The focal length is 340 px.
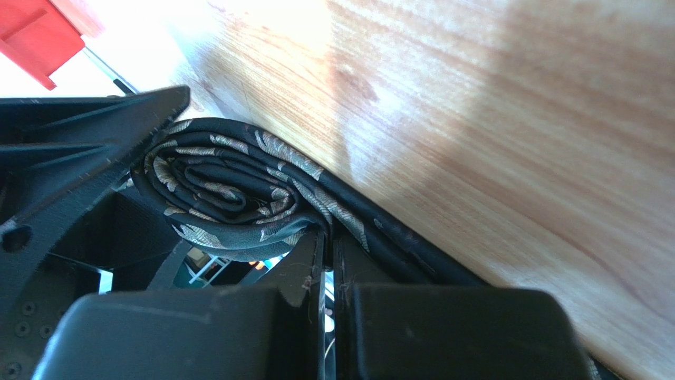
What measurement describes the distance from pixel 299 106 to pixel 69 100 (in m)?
0.117

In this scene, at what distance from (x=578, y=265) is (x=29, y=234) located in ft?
0.522

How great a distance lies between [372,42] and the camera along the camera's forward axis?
5.2 centimetres

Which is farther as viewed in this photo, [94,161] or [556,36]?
[94,161]

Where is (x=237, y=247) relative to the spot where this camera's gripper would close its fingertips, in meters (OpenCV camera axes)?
(-0.036, 0.005, -0.019)

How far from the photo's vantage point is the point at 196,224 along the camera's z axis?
0.134 metres

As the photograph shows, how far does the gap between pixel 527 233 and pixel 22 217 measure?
0.151m

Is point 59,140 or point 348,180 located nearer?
point 348,180

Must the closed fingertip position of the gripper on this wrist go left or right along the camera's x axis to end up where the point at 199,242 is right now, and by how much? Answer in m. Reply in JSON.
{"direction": "left", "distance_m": 0.053}

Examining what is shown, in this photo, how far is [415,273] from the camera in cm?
10.1

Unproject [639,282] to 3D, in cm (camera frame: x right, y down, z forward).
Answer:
(4.5, 1.4, 4.9)

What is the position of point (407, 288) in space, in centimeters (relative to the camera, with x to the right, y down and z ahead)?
(0.8, 1.0, 3.4)

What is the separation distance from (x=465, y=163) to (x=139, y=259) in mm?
181

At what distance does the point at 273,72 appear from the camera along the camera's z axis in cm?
8.7

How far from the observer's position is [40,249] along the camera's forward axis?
0.122 metres

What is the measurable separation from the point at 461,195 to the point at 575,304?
31 mm

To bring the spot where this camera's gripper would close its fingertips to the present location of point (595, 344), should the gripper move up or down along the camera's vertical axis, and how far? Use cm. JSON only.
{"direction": "down", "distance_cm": 1.7}

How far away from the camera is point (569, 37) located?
0.032 meters

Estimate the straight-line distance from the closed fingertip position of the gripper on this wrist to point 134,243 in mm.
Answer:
114

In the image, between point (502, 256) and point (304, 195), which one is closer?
point (502, 256)

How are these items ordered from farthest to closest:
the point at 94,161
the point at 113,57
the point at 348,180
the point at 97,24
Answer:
1. the point at 113,57
2. the point at 97,24
3. the point at 94,161
4. the point at 348,180

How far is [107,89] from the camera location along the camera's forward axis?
0.616 meters

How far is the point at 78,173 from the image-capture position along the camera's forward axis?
128 millimetres

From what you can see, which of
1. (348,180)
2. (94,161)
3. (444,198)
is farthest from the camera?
(94,161)

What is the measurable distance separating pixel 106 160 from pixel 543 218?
0.144 m

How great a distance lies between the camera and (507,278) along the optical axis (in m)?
0.080

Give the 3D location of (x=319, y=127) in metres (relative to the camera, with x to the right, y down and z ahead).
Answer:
(-0.004, -0.017, 0.094)
